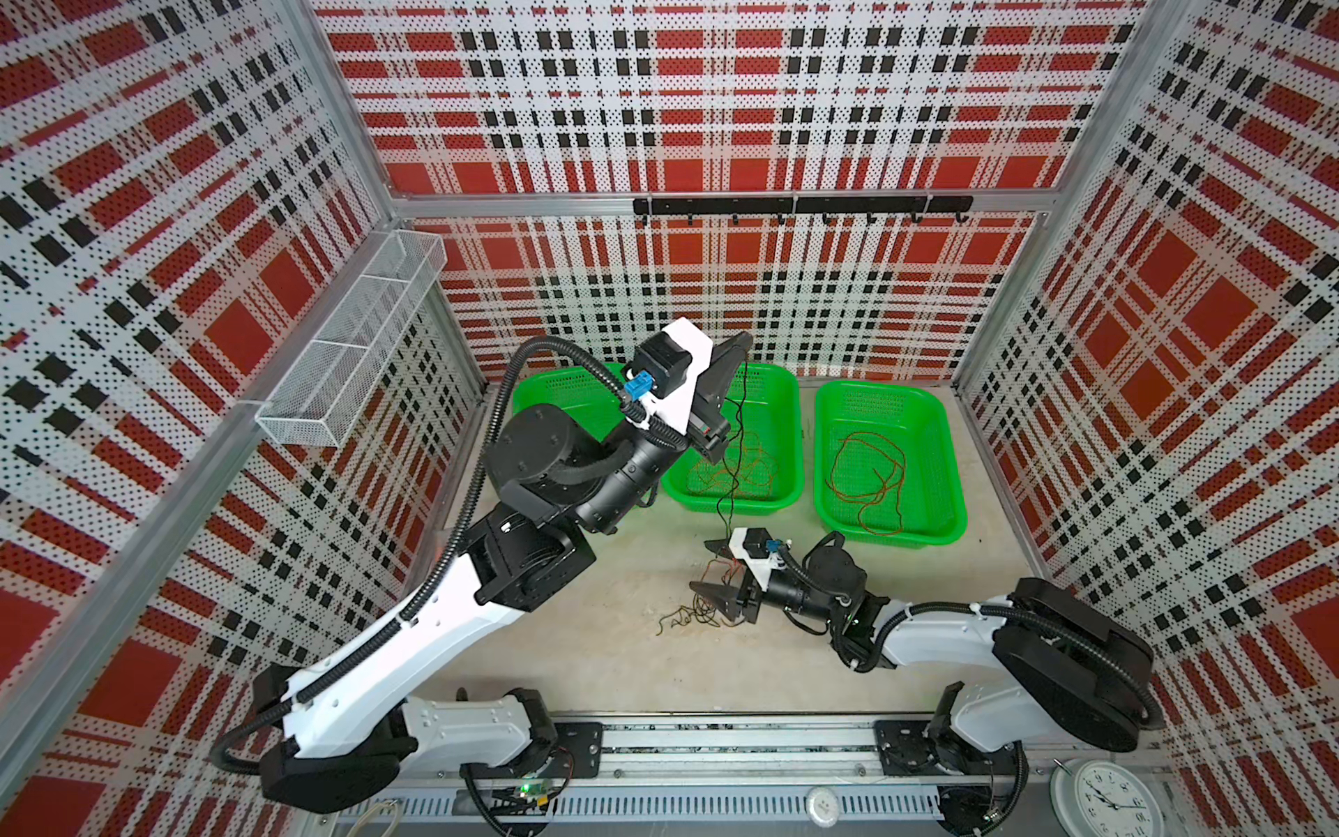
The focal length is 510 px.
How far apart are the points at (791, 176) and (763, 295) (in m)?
0.262
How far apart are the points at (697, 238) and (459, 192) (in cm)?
43.2
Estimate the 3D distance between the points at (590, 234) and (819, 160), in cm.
43.8
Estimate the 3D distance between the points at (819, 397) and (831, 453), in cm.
12.6
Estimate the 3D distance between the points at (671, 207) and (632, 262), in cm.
16.5
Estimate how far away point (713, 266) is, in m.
1.051
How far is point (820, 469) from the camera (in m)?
0.967
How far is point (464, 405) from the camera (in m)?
1.237
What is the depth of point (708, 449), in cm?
39.1
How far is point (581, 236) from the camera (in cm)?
98.2
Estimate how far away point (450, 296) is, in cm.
107.6
